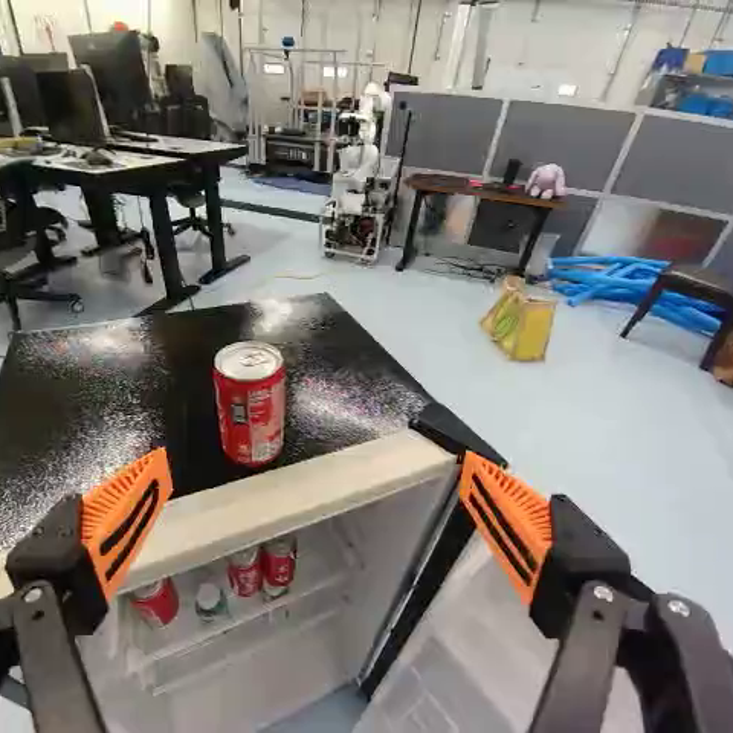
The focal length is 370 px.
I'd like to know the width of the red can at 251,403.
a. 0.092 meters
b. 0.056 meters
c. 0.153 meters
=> b. 0.056 meters
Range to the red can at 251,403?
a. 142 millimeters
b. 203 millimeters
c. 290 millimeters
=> c. 290 millimeters
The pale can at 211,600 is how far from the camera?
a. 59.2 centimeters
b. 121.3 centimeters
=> a. 59.2 centimeters
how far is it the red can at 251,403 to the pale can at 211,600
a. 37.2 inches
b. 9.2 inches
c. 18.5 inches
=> c. 18.5 inches
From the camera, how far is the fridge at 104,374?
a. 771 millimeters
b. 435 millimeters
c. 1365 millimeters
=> b. 435 millimeters
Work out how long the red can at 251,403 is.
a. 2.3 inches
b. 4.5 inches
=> b. 4.5 inches
